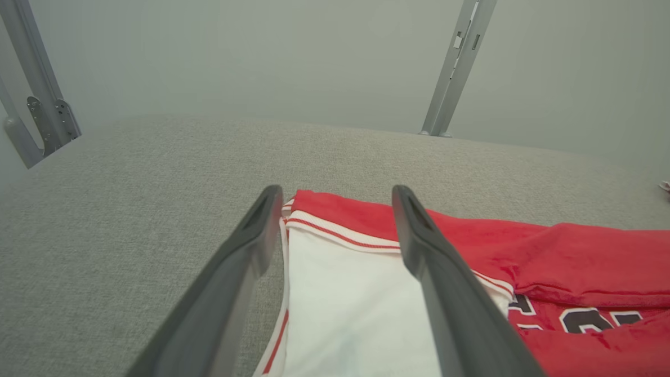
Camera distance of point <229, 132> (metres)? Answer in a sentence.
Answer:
From the viewpoint of this photo, point <229, 132> is 0.373 m away.
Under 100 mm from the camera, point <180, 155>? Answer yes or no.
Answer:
No
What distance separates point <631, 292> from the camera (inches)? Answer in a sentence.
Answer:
Point <631, 292> has a depth from the camera of 8.1 in.
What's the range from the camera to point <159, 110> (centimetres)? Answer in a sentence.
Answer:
The camera sees point <159, 110> at a depth of 70.6 cm.
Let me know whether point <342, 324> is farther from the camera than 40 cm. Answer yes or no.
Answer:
No
